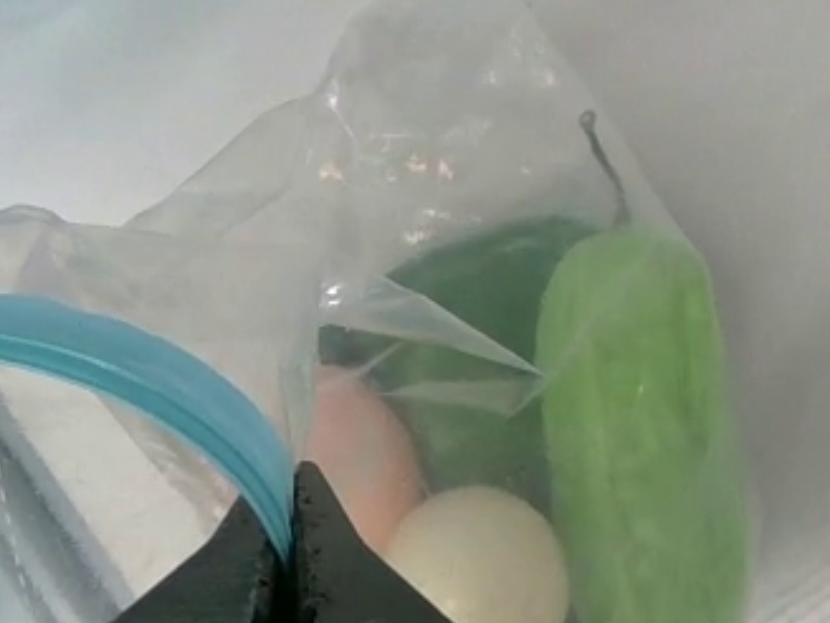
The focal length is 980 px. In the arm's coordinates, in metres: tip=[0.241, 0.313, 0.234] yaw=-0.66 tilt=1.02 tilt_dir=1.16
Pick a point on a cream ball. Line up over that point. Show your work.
Cream ball: pixel (479, 566)
Going straight down, the gripper lands at: (507, 451)
Offset right in the image ≈ -0.005 m
Offset up in the image ≈ -0.037 m
Image right, in the arm's axes = (cos(yaw), sin(yaw)) = (cos(-0.66), sin(-0.66)) = (0.790, -0.613)
Image up, in the arm's axes = (-sin(yaw), cos(yaw)) = (0.613, 0.790)
Move = offset right × image right + offset up × image up = -0.005 × (0.790, -0.613) + (-0.037) × (0.613, 0.790) = (-0.027, -0.026) m
Goal = tip + move = (0.241, 0.313) + (-0.027, -0.026) = (0.214, 0.287) m
Distance to move = √((-0.027)² + (-0.026)²) = 0.037 m
Already lined up (within 0.02 m)? 0.037 ≥ 0.02, so no
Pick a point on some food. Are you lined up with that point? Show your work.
Food: pixel (621, 421)
Going straight down, the gripper lands at: (507, 451)
Offset right in the image ≈ 0.038 m
Offset up in the image ≈ 0.008 m
Image right, in the arm's axes = (cos(yaw), sin(yaw)) = (cos(-0.66), sin(-0.66)) = (0.790, -0.613)
Image up, in the arm's axes = (-sin(yaw), cos(yaw)) = (0.613, 0.790)
Move = offset right × image right + offset up × image up = 0.038 × (0.790, -0.613) + 0.008 × (0.613, 0.790) = (0.035, -0.017) m
Goal = tip + move = (0.241, 0.313) + (0.035, -0.017) = (0.276, 0.296) m
Distance to move = √(0.035² + (-0.017)²) = 0.039 m
Lined up (within 0.02 m)? 0.039 ≥ 0.02, so no
